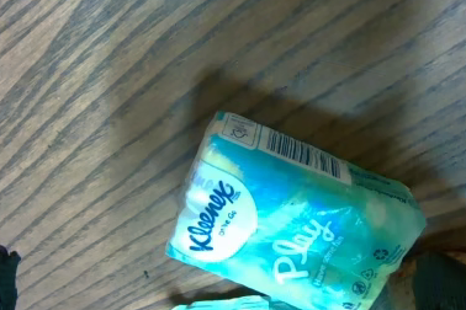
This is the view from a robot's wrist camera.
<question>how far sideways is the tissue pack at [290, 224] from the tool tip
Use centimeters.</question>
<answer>2.1 centimeters right</answer>
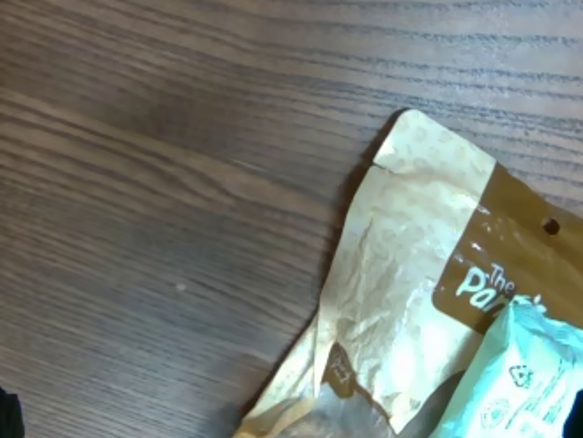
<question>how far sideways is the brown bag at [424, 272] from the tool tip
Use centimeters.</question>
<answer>5.4 centimeters right</answer>
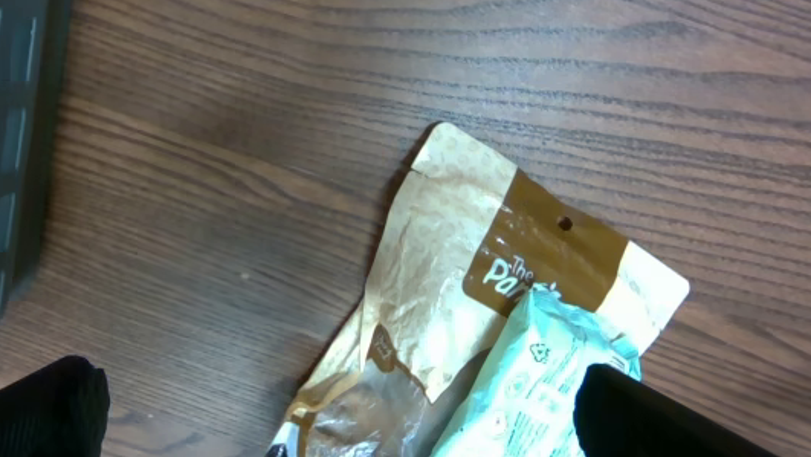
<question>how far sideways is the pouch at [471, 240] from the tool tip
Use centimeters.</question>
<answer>6.1 centimeters right</answer>
